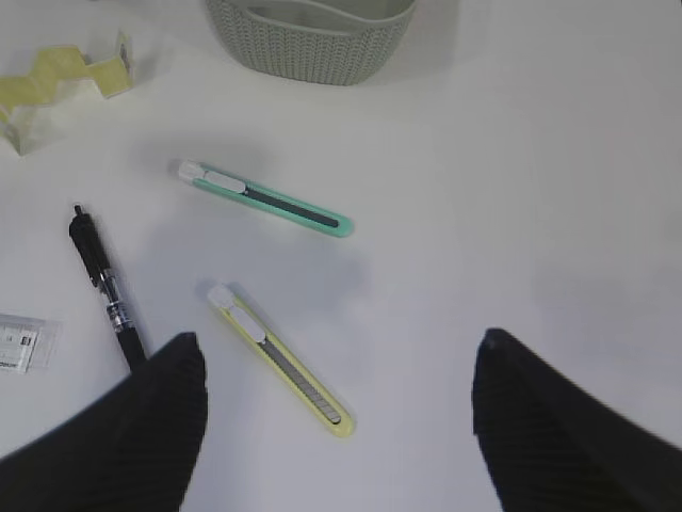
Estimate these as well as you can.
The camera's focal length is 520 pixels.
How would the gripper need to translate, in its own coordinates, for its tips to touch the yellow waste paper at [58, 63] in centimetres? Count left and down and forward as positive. [19.3, -3.0, 29.6]
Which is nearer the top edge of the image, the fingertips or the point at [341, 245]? the point at [341, 245]
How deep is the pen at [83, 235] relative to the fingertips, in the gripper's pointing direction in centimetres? 22.1
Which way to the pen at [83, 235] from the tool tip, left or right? left
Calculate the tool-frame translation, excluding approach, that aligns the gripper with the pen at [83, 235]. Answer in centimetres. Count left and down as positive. [16.4, 7.0]
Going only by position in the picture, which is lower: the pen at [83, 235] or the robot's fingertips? the robot's fingertips
